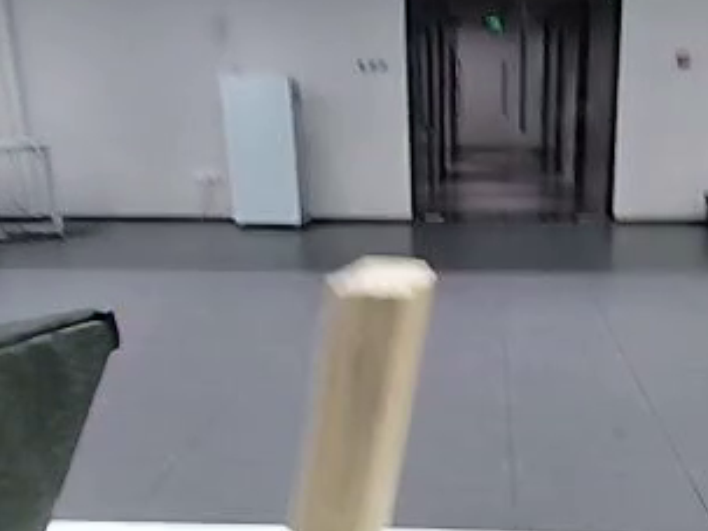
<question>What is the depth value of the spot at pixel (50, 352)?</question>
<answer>3.5 in</answer>
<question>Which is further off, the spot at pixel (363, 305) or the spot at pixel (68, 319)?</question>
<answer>The spot at pixel (363, 305)</answer>
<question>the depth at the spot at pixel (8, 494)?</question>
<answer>3.2 in</answer>
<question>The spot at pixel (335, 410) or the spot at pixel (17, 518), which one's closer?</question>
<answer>The spot at pixel (17, 518)</answer>
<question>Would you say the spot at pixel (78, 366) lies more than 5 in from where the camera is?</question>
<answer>No</answer>
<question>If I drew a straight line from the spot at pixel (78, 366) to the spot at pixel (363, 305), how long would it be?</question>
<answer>3.1 in</answer>
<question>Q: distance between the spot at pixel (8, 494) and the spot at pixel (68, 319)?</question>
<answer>0.9 in</answer>
